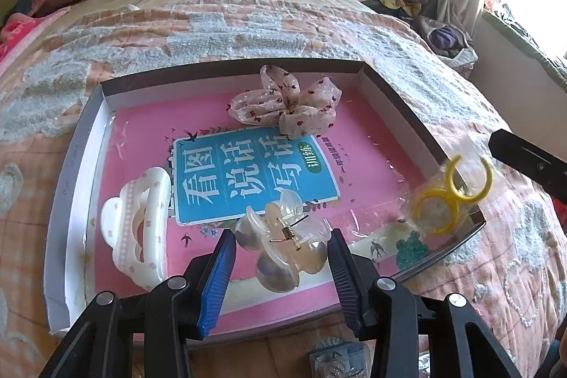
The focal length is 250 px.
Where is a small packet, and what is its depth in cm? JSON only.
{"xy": [340, 376], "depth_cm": 9.9}
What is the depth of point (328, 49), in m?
0.357
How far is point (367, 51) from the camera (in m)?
0.390
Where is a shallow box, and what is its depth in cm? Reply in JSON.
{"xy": [74, 177], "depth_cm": 13.9}
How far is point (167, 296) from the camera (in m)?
0.067
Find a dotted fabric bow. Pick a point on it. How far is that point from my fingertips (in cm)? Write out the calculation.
Where the fingertips would meet: at (279, 241), depth: about 13.1 cm
Dotted fabric bow: at (285, 106), depth: about 21.2 cm
Forward = object depth - fingertip depth = 21.2 - 13.1 = 8.1 cm
Right of the fingertips: about 0.5 cm
Down from the fingertips: about -9.5 cm
Total distance = sqrt(forward^2 + right^2 + down^2) = sqrt(8.1^2 + 0.5^2 + (-9.5)^2) = 12.5 cm
